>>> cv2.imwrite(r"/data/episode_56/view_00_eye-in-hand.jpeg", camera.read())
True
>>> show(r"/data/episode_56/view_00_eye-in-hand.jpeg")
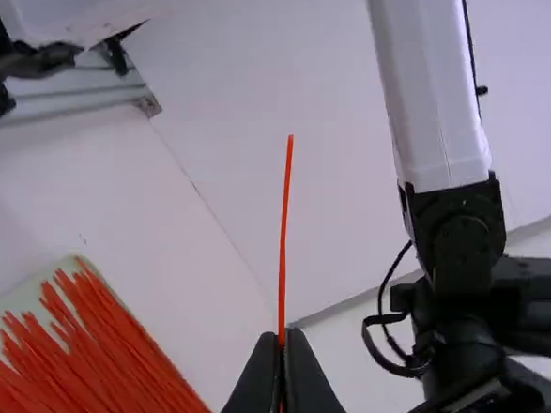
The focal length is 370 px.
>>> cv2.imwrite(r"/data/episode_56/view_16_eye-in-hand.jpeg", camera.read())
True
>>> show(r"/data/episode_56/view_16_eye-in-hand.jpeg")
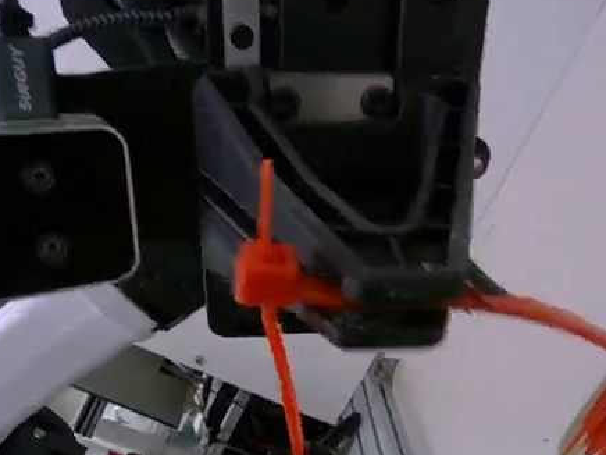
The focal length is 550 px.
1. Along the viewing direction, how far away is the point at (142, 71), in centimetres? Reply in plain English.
14.8 cm from the camera.
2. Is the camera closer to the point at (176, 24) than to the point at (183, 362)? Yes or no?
Yes
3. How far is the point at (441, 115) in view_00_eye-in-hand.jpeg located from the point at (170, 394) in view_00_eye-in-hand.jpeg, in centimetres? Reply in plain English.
Roughly 47.0 cm in a straight line.
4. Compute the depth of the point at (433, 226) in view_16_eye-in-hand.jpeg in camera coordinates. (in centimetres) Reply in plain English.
It's 8.2 cm away.
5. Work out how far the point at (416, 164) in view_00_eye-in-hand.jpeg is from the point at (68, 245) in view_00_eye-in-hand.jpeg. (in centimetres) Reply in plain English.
I'd say 42.8 cm.
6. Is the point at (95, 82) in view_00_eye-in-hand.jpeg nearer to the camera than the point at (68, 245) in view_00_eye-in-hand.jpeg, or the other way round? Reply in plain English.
the point at (68, 245) in view_00_eye-in-hand.jpeg
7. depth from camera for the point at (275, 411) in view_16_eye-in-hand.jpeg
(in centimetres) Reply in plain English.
188.2 cm, roughly.
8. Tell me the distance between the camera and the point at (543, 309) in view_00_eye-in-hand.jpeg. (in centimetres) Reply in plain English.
24.7 cm.
